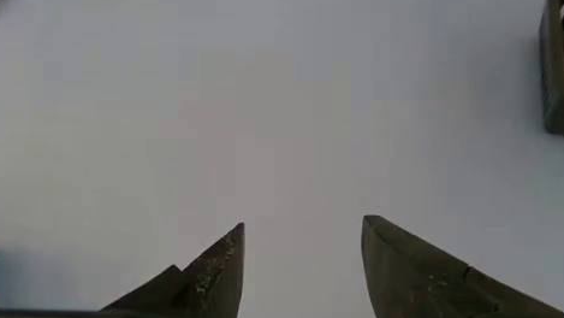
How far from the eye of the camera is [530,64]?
0.266m

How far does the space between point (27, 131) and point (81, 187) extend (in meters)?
0.086

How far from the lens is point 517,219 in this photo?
0.715 feet

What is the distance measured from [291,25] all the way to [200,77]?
85 millimetres

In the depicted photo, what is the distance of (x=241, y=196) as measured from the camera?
25.0 centimetres

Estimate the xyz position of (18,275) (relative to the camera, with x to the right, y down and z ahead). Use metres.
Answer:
(-0.176, 0.078, 0.246)

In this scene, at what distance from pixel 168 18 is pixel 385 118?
0.216 metres

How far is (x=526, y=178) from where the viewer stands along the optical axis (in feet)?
0.751

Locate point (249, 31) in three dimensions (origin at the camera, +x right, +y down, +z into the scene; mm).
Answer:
(-27, -105, 323)

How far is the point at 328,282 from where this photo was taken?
0.709 feet

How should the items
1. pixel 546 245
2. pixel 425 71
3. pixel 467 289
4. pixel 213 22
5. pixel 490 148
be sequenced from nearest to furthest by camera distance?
pixel 467 289 < pixel 546 245 < pixel 490 148 < pixel 425 71 < pixel 213 22

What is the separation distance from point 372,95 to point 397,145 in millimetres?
42

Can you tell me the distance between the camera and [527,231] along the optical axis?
0.704 ft

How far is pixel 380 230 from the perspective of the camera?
94mm

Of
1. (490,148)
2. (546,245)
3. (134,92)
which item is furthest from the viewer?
(134,92)

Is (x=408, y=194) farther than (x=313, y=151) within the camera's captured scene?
No

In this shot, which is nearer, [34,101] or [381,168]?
[381,168]

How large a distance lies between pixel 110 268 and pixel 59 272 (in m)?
0.036

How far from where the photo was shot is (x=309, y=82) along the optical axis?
287 millimetres

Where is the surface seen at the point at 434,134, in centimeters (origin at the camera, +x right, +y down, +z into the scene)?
(9.6, -1.5, 25.1)

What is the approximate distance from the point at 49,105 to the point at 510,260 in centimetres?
35.1

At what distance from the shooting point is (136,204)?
0.851 feet

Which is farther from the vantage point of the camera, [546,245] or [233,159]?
[233,159]
